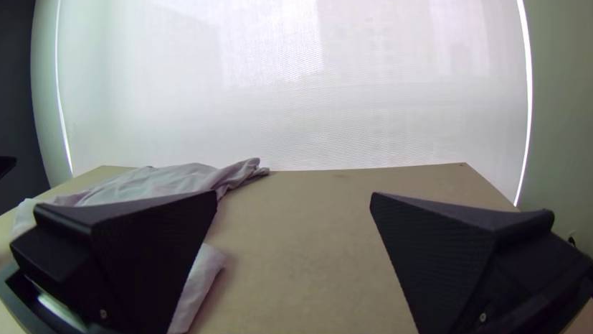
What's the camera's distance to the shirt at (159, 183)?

21.7 inches

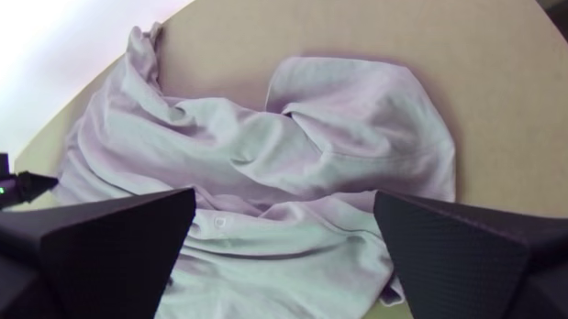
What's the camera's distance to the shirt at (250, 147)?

12.3 inches

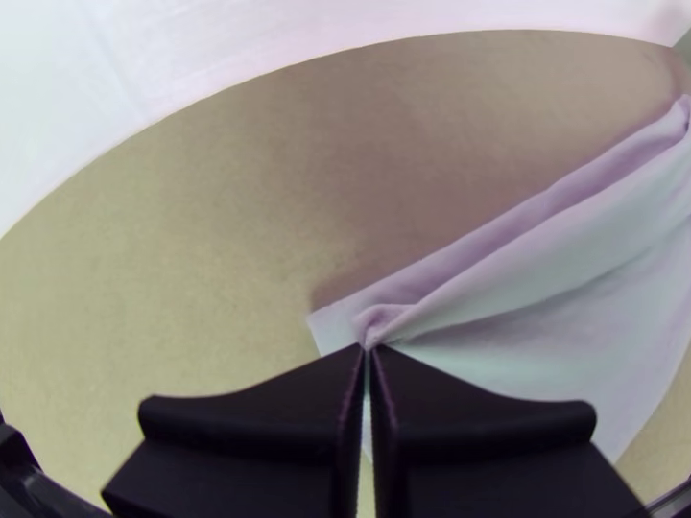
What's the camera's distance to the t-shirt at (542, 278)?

6.8 inches

